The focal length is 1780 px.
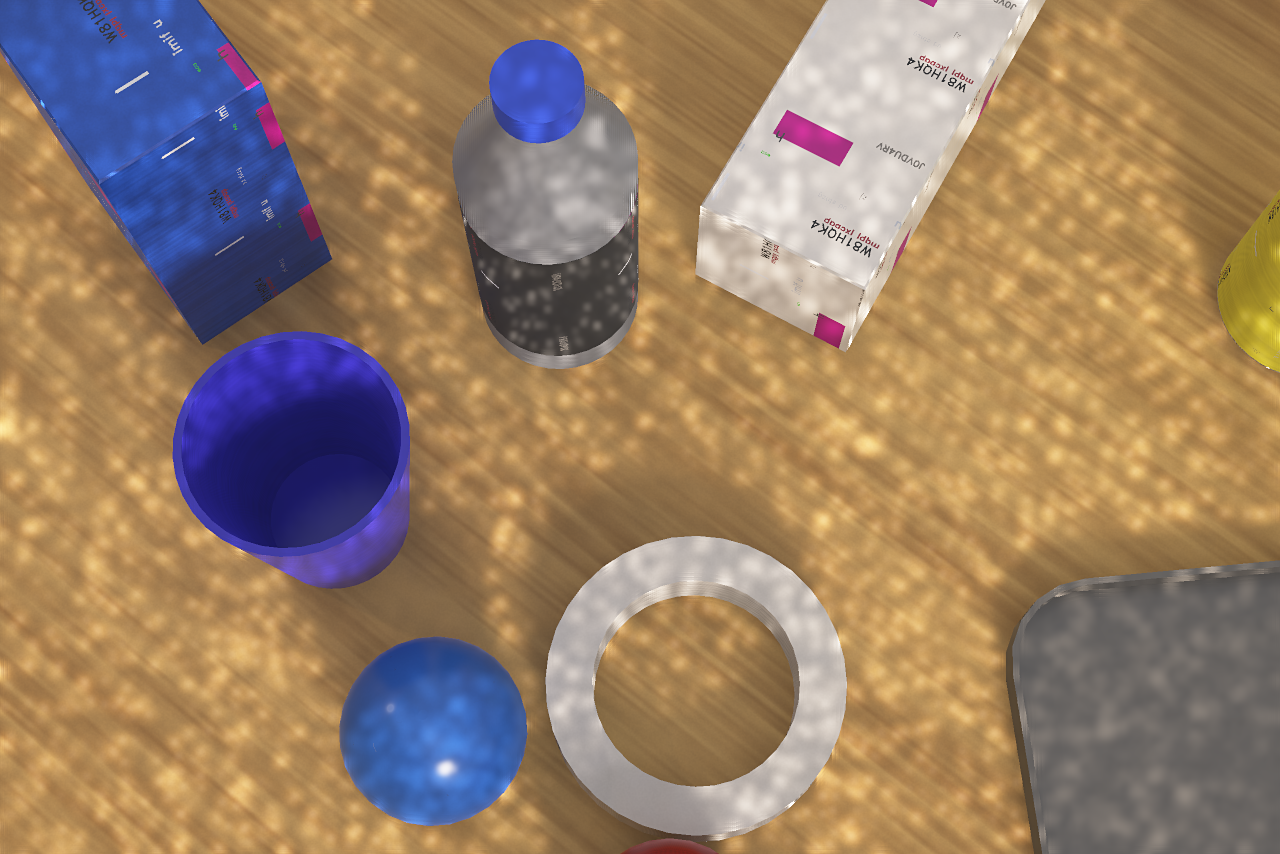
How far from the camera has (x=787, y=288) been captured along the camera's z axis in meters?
0.692

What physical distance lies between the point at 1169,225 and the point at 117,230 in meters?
0.435

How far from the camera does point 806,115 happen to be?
679mm

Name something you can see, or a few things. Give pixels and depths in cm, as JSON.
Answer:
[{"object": "bottle", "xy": [550, 208], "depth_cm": 59.2}]

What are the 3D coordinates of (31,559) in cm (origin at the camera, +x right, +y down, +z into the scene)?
(-23.6, 5.1, 69.1)

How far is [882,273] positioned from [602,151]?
15.0 cm

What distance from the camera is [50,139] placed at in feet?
2.457

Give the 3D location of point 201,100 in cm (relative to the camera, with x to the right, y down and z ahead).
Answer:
(-14.5, -10.8, 59.0)

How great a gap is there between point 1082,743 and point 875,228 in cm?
20.7

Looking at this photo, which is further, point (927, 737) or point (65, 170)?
point (65, 170)

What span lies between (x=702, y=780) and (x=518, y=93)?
26.6cm

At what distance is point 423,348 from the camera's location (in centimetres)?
71.9

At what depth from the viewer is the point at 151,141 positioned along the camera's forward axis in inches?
23.04

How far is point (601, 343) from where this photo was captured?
70.3cm

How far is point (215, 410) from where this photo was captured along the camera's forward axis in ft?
2.052

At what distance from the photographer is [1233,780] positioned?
0.661 meters

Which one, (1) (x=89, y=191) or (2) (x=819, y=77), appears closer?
(2) (x=819, y=77)

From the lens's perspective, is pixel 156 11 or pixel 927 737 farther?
pixel 927 737
